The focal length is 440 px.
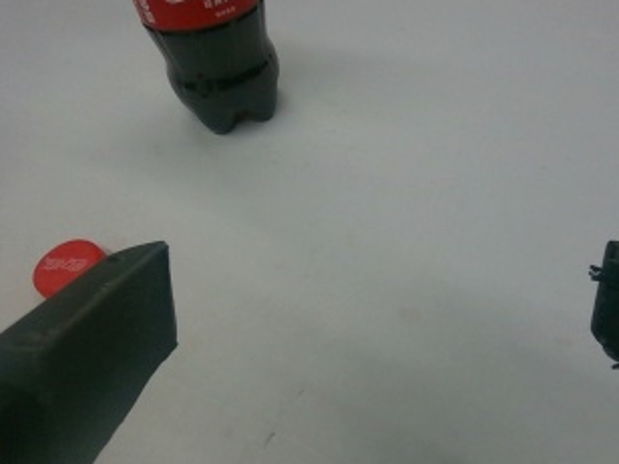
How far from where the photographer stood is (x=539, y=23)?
288 mm

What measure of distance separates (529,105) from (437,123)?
54 millimetres

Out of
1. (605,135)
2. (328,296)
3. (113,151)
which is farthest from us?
(113,151)

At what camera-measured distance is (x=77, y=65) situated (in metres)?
0.334

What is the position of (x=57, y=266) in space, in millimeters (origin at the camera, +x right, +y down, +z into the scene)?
(-107, 15, 194)

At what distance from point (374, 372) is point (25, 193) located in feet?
0.705

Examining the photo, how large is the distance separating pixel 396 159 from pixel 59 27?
327 millimetres

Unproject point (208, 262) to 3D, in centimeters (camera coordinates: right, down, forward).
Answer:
(-4.6, 1.4, 20.4)

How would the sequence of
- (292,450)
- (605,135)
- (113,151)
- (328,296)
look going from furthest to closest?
(113,151), (605,135), (328,296), (292,450)

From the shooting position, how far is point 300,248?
200mm

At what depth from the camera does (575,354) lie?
5.98 inches

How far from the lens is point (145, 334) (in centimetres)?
7.8

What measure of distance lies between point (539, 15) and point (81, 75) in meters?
0.330

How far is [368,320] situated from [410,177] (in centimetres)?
8.1

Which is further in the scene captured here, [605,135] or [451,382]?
[605,135]

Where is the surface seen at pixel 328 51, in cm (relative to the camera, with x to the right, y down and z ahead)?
(1.4, -12.6, 30.2)

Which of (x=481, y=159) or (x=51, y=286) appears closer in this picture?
(x=51, y=286)

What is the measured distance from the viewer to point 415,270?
183 millimetres

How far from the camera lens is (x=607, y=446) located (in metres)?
0.133

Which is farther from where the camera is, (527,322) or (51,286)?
(51,286)

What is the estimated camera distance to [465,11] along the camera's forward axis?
0.311 m

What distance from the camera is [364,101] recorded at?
260 millimetres

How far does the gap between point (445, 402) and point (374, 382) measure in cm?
2.6
